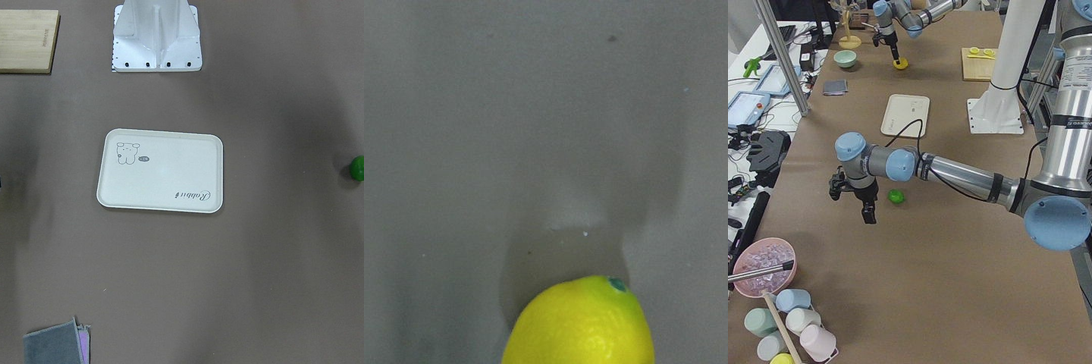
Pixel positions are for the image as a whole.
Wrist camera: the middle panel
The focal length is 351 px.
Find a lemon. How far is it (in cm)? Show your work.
Location: (580, 328)
Endpoints: (518, 319), (645, 319)
Apparent size = 645 - 518 = 127 px
Actual size ≈ 5.8 cm
Distance = focal length × actual size / apparent size = 351 × 5.8 / 127 = 16.0 cm
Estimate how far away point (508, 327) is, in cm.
20.4
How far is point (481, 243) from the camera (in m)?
0.191
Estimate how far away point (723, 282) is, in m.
0.184
